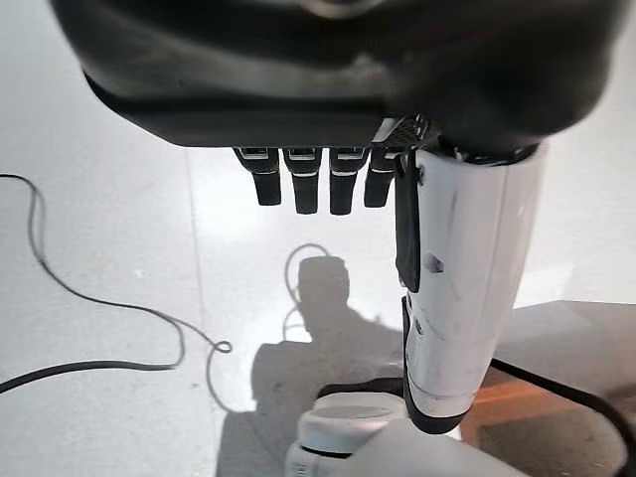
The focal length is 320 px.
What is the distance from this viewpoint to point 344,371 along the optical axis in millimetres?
538

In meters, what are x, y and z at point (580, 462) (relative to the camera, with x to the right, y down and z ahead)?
(0.389, 0.351, 0.491)

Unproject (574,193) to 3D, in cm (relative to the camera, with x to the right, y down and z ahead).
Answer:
(48.7, -8.0, 63.4)

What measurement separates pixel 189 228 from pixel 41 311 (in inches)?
11.15

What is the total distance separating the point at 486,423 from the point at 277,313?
38.1cm

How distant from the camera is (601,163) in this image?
0.646 meters

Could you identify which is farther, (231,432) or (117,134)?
(117,134)

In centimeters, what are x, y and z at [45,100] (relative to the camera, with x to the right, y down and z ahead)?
(-58.8, -27.8, 67.2)

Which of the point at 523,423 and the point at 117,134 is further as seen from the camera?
the point at 117,134

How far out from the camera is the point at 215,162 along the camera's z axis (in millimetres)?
641

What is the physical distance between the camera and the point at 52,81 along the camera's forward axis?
2.248ft

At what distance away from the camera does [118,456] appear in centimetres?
50.2

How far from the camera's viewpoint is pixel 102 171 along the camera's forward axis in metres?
0.631

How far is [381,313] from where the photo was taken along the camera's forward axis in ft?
1.856

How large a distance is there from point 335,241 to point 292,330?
0.174m

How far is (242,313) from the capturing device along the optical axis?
0.562 m

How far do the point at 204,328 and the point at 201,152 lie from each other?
33.9 cm

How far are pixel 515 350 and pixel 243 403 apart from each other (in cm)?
46.7

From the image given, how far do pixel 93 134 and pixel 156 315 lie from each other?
0.396 metres

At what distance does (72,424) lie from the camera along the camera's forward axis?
515mm
